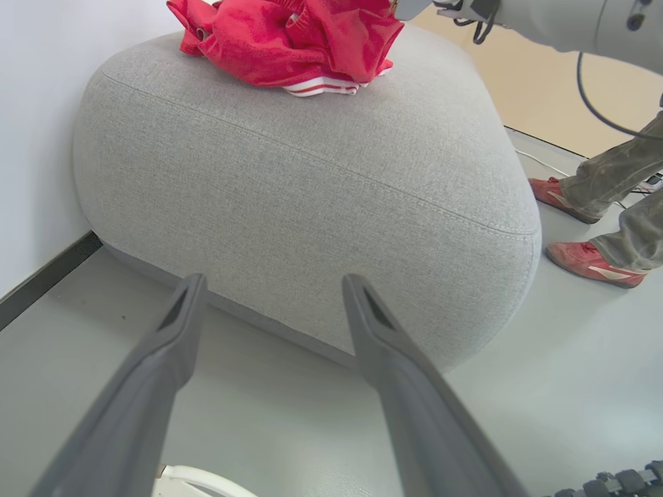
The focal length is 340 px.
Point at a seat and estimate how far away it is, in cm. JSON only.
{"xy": [289, 204], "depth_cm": 34.4}
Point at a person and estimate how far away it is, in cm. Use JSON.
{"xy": [638, 169], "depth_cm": 96.8}
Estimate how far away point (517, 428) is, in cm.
53.9
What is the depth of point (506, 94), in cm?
168.7
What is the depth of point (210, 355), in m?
0.502
